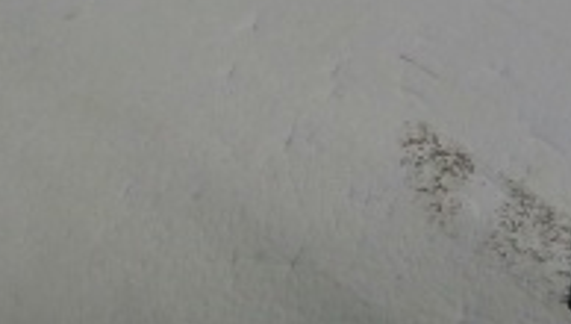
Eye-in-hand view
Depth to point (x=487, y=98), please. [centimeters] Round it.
18 cm
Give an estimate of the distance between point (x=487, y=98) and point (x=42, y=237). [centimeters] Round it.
12 cm
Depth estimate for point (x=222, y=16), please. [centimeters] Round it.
19 cm
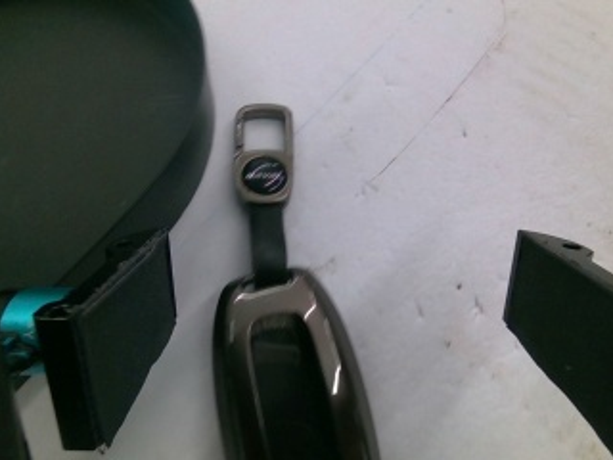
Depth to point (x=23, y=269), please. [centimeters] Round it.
13 cm
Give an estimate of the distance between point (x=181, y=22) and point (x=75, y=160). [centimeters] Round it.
7 cm
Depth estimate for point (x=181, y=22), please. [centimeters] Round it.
16 cm
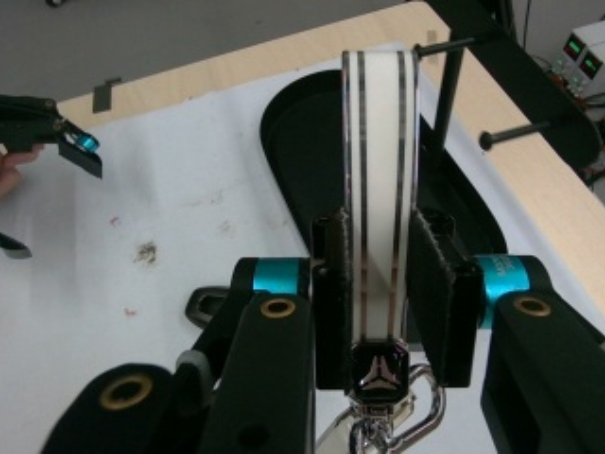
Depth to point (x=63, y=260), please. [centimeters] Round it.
39 cm
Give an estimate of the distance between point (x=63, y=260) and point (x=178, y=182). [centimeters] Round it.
12 cm
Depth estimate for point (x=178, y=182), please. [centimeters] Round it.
42 cm
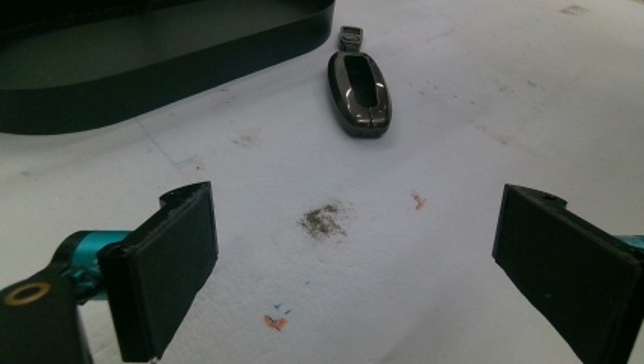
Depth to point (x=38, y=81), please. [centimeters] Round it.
22 cm
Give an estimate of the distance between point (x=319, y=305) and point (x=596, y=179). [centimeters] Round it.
20 cm
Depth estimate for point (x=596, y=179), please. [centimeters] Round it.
21 cm
